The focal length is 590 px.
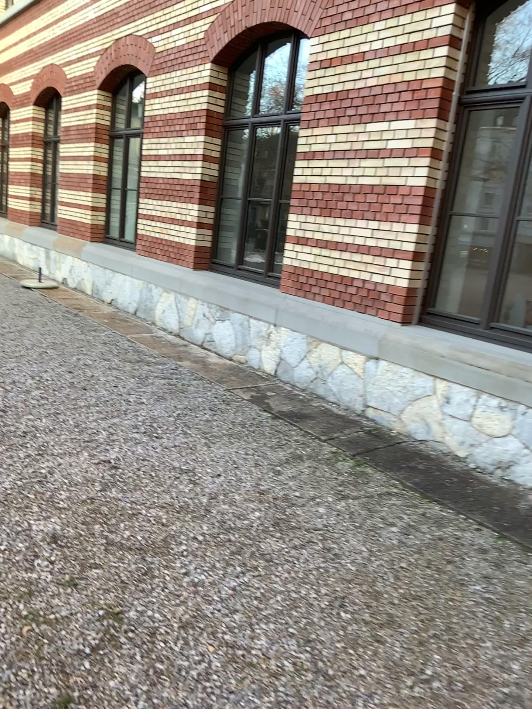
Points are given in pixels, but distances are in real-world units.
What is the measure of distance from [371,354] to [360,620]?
271 cm

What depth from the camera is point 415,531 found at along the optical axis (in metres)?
3.15

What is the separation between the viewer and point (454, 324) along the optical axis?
4.57 metres

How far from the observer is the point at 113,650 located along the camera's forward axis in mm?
2086

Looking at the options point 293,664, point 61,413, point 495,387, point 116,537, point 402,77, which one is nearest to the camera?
point 293,664

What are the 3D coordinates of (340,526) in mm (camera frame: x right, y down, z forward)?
(404, 957, 3137)

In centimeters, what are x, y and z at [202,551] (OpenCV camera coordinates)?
(-29, 96, 276)

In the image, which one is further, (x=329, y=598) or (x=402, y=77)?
(x=402, y=77)

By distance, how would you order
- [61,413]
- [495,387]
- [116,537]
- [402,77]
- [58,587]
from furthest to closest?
[402,77], [61,413], [495,387], [116,537], [58,587]

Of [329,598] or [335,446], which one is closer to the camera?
[329,598]

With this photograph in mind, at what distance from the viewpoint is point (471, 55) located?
172 inches

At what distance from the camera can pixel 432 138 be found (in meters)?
4.46

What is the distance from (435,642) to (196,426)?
7.80 ft

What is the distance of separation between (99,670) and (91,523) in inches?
37.4

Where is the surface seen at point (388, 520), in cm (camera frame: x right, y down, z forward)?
(68, 96, 325)

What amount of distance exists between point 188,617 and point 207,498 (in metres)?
1.00

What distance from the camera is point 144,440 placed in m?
3.95

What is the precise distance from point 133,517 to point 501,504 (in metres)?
2.16

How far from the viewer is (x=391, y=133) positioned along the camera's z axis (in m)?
4.67

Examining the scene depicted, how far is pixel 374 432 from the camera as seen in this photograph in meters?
4.54

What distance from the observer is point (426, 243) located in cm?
459

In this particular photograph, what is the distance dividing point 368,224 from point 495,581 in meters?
3.01
